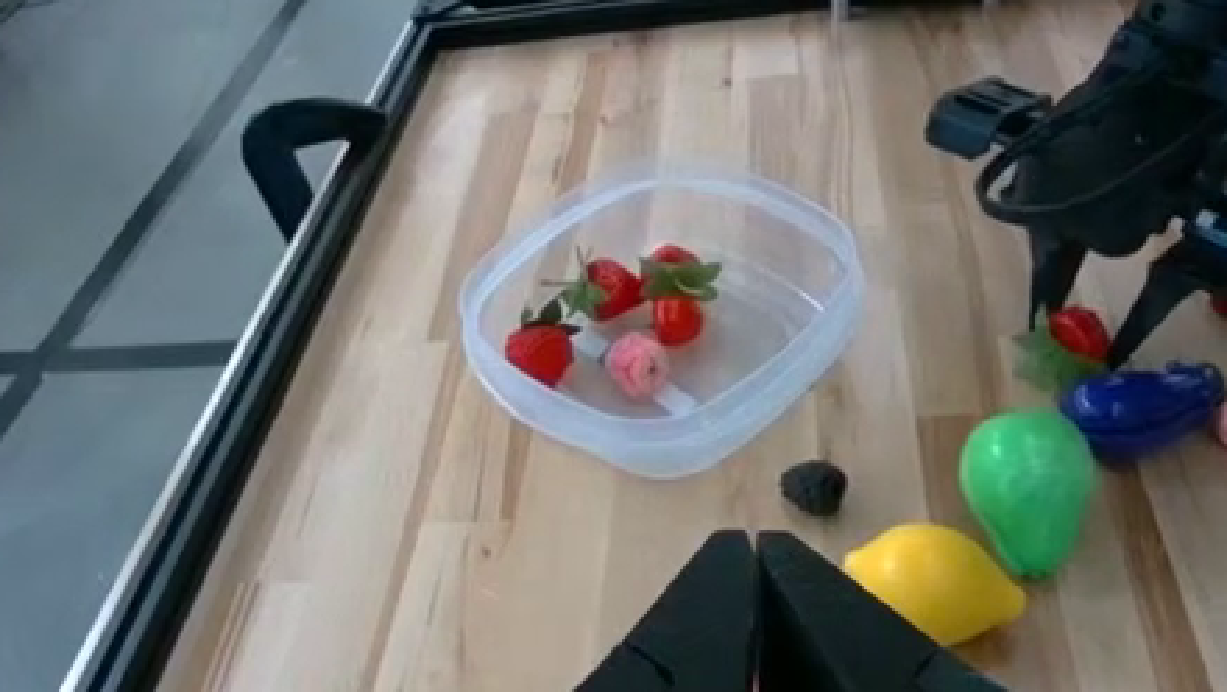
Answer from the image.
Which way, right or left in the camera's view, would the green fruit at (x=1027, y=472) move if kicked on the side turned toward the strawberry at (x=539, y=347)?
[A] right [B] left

A

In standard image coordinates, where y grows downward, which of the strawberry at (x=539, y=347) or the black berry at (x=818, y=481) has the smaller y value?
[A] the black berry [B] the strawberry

B

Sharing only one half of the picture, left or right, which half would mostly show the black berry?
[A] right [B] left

A

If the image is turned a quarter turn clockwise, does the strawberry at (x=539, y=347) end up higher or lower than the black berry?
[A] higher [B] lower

A

